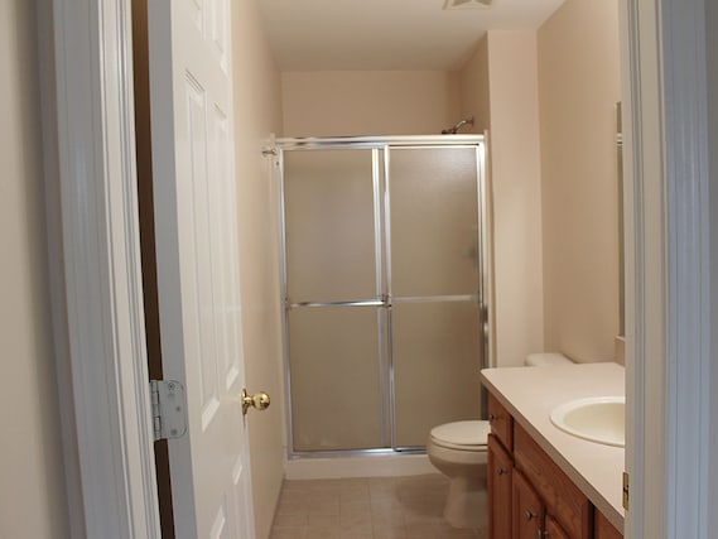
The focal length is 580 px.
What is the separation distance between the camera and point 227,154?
4.64ft

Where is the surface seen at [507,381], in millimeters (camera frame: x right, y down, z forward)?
(543, 409, 2110)

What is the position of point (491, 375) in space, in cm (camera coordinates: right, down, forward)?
(51, 40, 221)

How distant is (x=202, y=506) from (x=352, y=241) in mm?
2459

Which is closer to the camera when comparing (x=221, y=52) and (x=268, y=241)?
(x=221, y=52)

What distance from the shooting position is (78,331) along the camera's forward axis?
728mm

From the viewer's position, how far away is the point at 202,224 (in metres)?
1.11

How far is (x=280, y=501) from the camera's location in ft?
10.3

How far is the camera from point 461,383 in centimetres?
347

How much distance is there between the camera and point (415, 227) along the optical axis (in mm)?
3371

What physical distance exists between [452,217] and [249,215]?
136 centimetres

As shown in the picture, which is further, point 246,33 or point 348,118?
point 348,118

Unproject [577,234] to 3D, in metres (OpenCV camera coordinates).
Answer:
(1.03, -0.17, 2.72)

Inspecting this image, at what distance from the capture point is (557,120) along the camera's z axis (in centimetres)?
291

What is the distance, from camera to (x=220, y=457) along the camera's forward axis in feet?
3.86

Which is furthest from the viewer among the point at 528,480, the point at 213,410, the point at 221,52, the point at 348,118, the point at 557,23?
the point at 348,118

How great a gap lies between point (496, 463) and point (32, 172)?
1.84 metres

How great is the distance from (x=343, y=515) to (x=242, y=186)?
175 cm

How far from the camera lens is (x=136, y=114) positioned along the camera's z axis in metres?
1.08

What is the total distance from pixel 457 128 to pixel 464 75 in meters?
0.53

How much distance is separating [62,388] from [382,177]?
9.00 ft

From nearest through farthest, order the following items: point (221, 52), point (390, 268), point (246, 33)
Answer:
1. point (221, 52)
2. point (246, 33)
3. point (390, 268)

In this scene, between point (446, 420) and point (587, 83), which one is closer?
point (587, 83)
